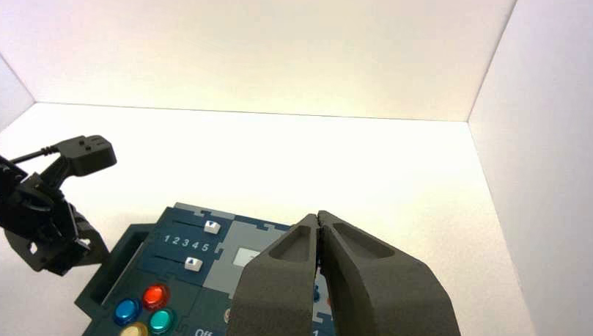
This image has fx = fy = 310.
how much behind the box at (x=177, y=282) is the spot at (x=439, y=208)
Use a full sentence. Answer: The depth of the spot at (x=439, y=208) exceeds that of the box at (x=177, y=282) by 135 mm.
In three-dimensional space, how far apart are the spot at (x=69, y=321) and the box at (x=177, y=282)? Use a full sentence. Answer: The segment joining the spot at (x=69, y=321) and the box at (x=177, y=282) has a length of 193 mm.
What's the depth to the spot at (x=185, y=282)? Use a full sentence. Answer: The spot at (x=185, y=282) sits 391 mm from the camera.
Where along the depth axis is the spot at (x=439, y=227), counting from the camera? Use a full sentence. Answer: Relative to the camera, the spot at (x=439, y=227) sits at a depth of 503 mm.
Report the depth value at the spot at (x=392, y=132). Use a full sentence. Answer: The spot at (x=392, y=132) has a depth from the camera of 661 mm.
